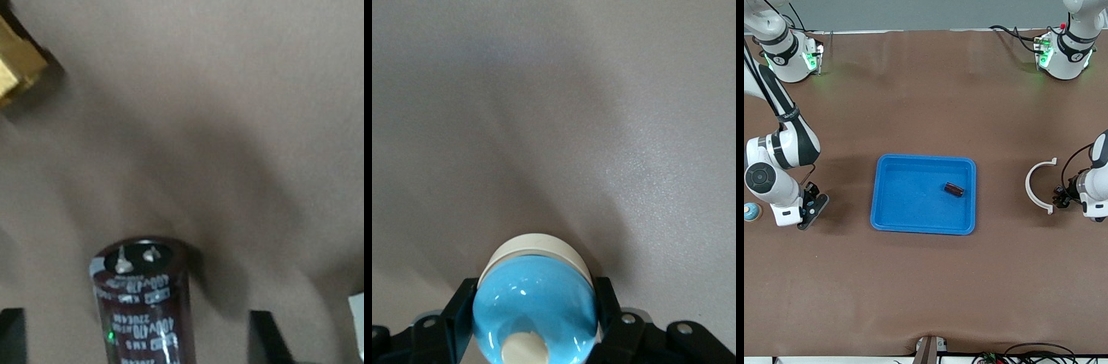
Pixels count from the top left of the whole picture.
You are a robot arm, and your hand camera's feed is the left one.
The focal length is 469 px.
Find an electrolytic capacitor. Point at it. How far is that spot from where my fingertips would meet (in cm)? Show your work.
Where the fingertips would meet: at (136, 343), depth ≈ 16.4 cm
Electrolytic capacitor: at (144, 324), depth ≈ 13.7 cm
Ahead = object depth - fingertip depth = 13.7 - 16.4 = -2.7 cm
Right of the fingertips ≈ 0.4 cm
Down from the fingertips ≈ -1.6 cm
Total distance = √(ahead² + right² + down²) = √((-2.7)² + 0.4² + (-1.6)²) = 3.2 cm
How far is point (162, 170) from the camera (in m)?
0.148
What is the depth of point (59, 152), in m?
0.151
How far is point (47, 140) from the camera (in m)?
0.151
